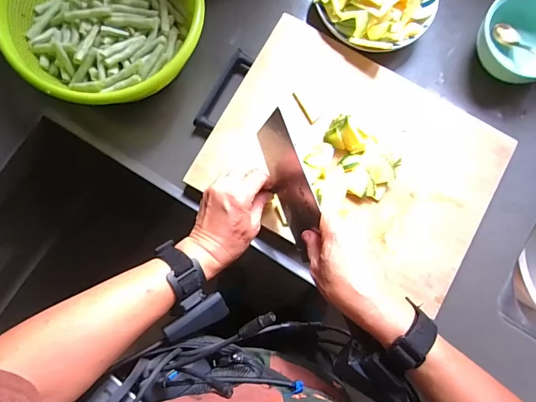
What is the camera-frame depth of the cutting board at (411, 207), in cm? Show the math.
Edge pixels: (233, 94), (479, 226)
Actual span across the line of sight ≈ 37.4 cm
Span in pixels = √((479 − 233)² + (226 − 94)²) = 279 px
Focal length ≈ 350 px
Depth = focal length × actual span ÷ span in pixels = 350 × 37.4 ÷ 279 = 46.9 cm
